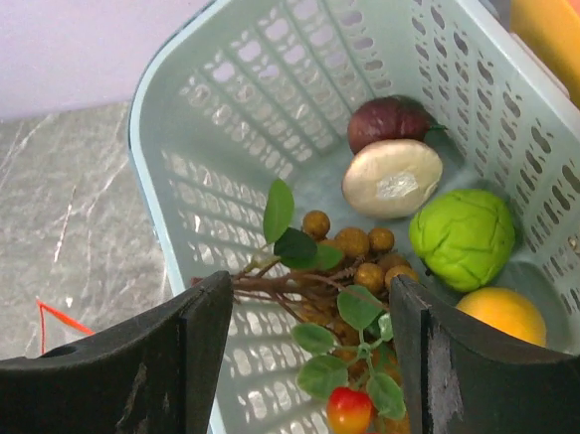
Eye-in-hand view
right shift needed to reach the basket near (246, 101)? (yes/no)
no
Is the gripper going to be short of the basket near (246, 101) even after moving 70 mm in the direction it points? (yes/no)
yes
